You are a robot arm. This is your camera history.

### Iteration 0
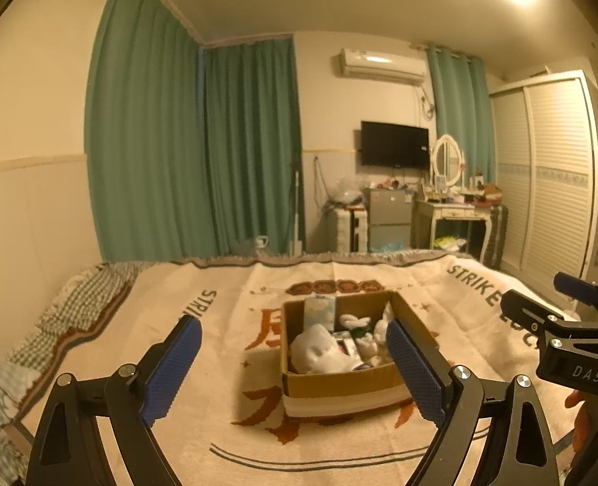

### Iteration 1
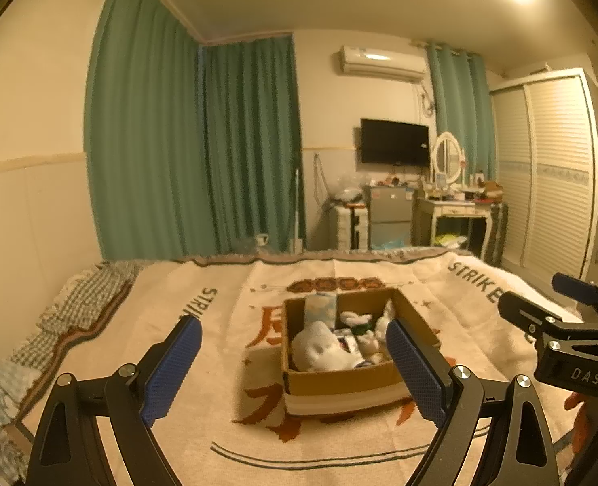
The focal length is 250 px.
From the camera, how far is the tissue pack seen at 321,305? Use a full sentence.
The depth at the tissue pack seen at 321,305 is 41.2 centimeters.
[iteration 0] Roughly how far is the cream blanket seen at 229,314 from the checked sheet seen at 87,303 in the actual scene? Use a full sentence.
Going straight from the cream blanket seen at 229,314 to the checked sheet seen at 87,303 covers 48.9 centimeters.
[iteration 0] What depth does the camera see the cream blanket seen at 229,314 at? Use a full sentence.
In camera coordinates, the cream blanket seen at 229,314 has a depth of 55.4 centimeters.
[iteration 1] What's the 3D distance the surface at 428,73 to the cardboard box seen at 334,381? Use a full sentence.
The direct distance between the surface at 428,73 and the cardboard box seen at 334,381 works out to 296.3 centimeters.
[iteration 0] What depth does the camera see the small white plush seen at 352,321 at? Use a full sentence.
The small white plush seen at 352,321 sits 43.1 centimeters from the camera.
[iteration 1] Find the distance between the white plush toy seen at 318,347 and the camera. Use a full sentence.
The estimated depth of the white plush toy seen at 318,347 from the camera is 32.5 centimeters.
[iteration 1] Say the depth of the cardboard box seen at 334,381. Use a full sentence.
The camera's distance to the cardboard box seen at 334,381 comes out to 26.4 centimeters.
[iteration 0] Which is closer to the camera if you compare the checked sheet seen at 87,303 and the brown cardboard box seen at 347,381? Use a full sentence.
The checked sheet seen at 87,303 and the brown cardboard box seen at 347,381 differ in depth, and the closer of them is the brown cardboard box.
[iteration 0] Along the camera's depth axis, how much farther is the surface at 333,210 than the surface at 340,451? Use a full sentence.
With the surface at 340,451 set to zero depth, the surface at 333,210 sits at 183.1 centimeters.
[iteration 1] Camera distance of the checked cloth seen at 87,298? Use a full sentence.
The camera sees the checked cloth seen at 87,298 at a depth of 55.5 centimeters.
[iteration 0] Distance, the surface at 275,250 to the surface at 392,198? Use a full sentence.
A string stretched from the surface at 275,250 to the surface at 392,198 would measure 124.4 centimeters.
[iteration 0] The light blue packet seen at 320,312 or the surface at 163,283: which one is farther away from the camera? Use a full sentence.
Ranking the light blue packet seen at 320,312 and the surface at 163,283 by depth, the farther comes out as the surface at 163,283.
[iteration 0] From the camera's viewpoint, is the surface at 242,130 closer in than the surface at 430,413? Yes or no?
No
